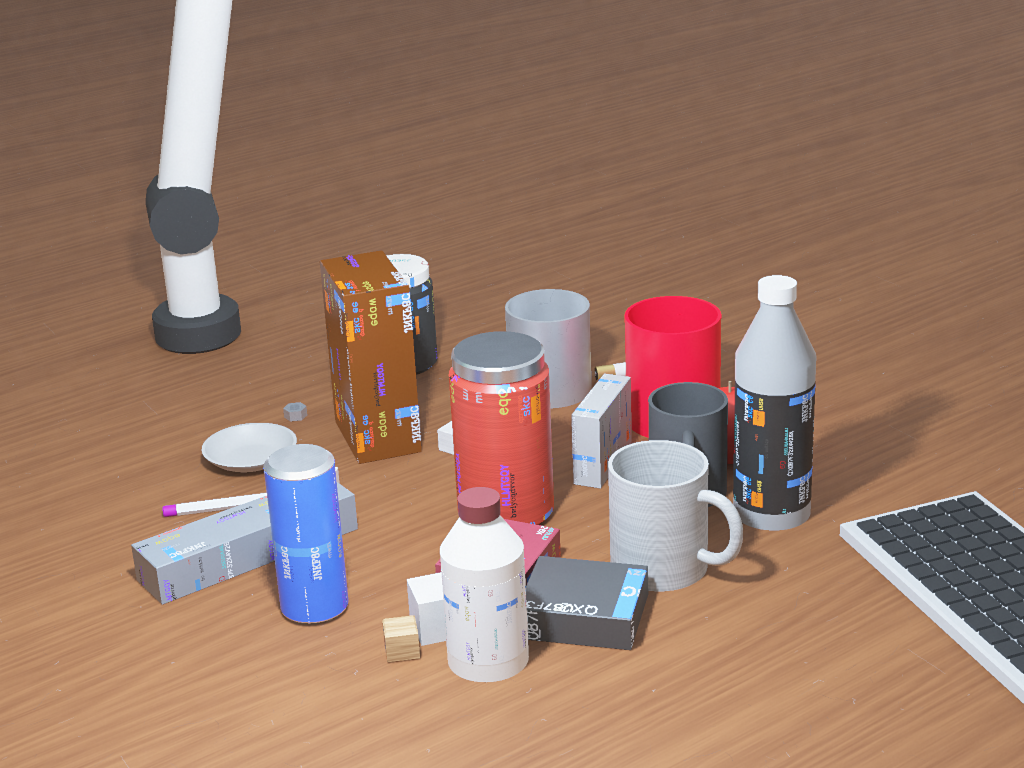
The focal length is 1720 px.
What's the distance from my viewpoint to pixel (641,680)? A rough figure will do.
It's 124 centimetres away.
For this image, determine the depth of the mug at (666,513). A rough figure will do.
I'd say 132 centimetres.
Give me the range from the camera to pixel (676,317). A rough figure will do.
About 161 centimetres from the camera.
